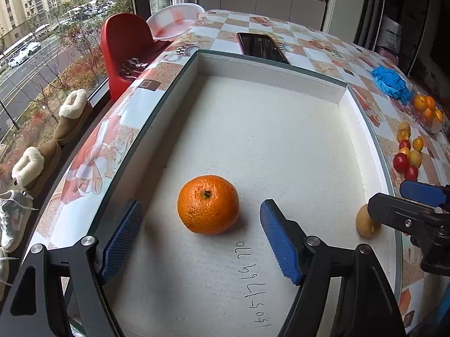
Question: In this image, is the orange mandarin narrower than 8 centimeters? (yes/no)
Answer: Yes

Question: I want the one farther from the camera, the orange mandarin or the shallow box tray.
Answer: The shallow box tray

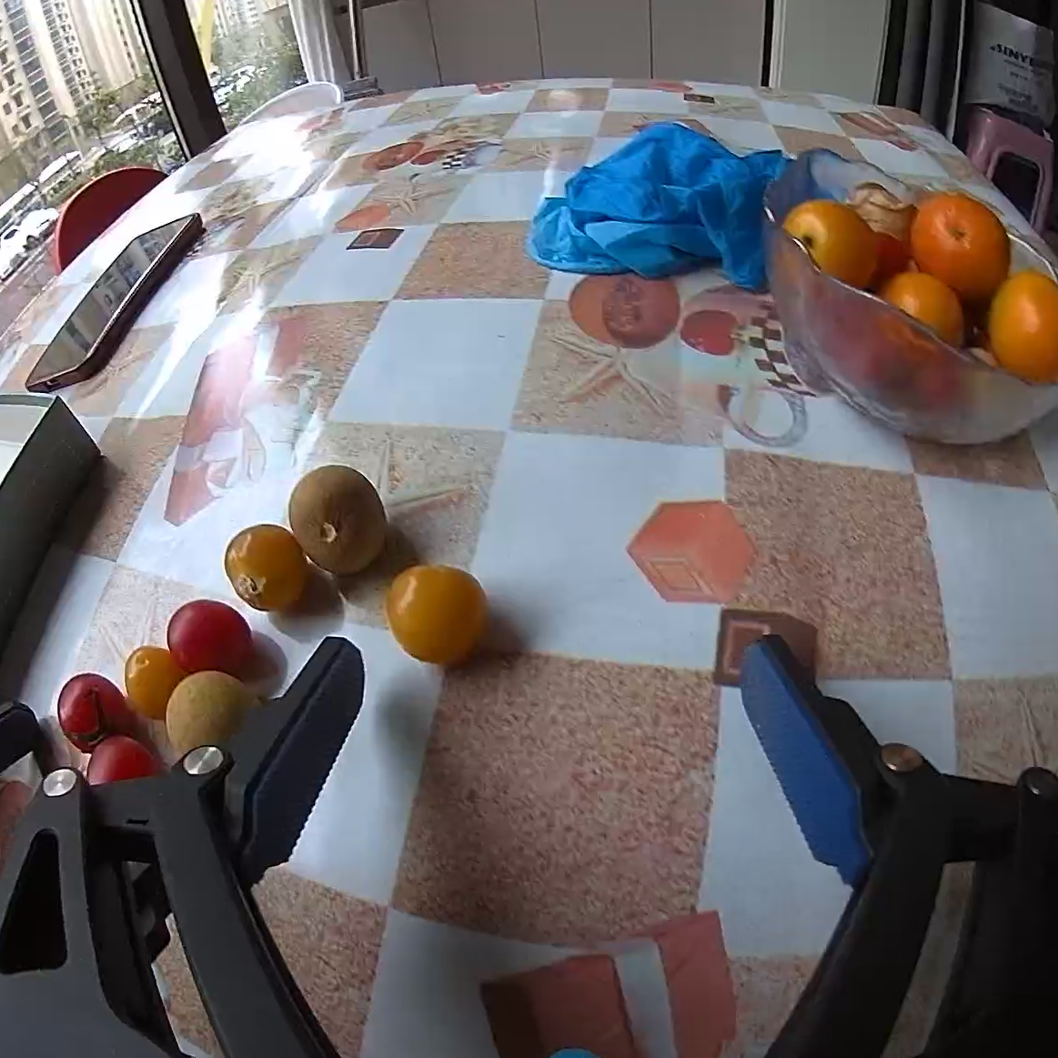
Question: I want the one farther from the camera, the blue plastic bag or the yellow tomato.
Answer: The blue plastic bag

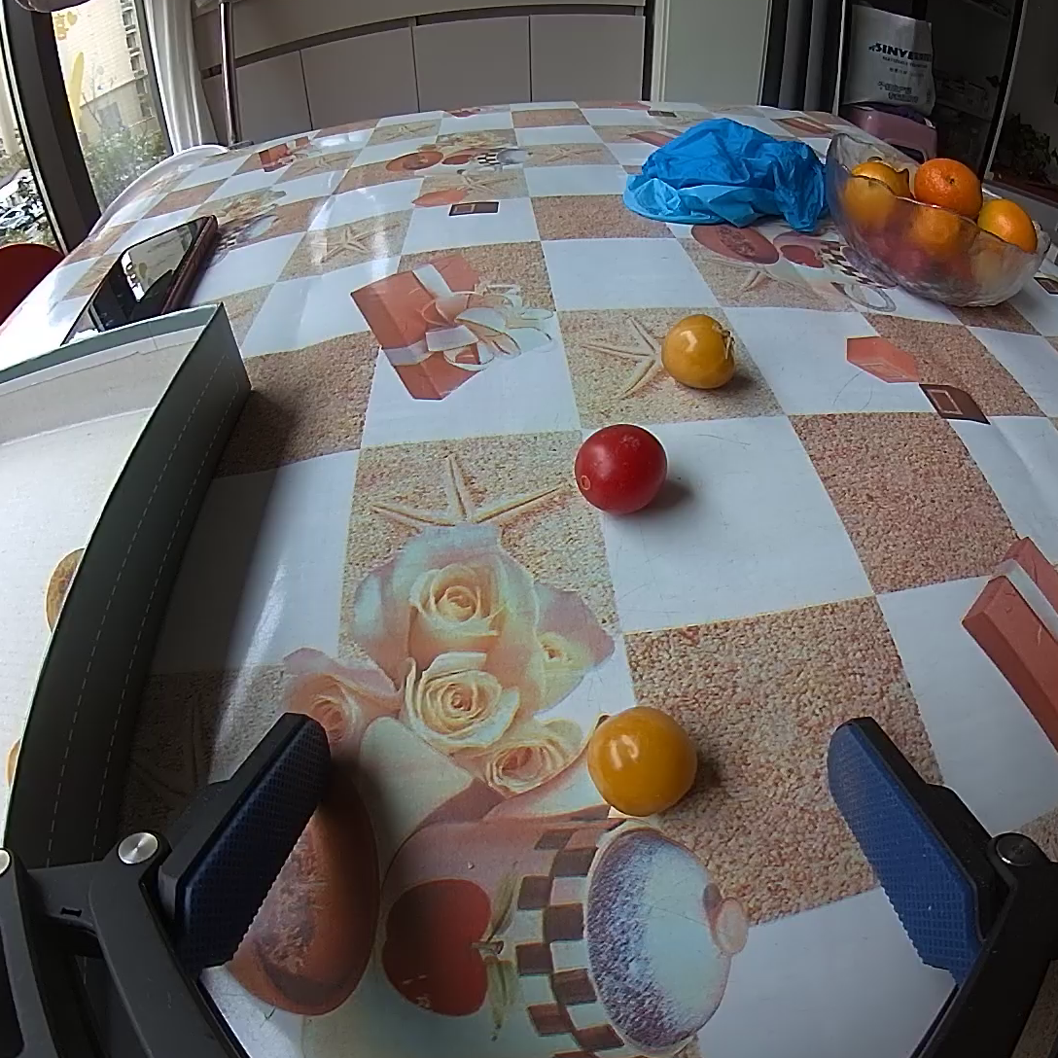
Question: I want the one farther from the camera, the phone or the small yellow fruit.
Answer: The phone

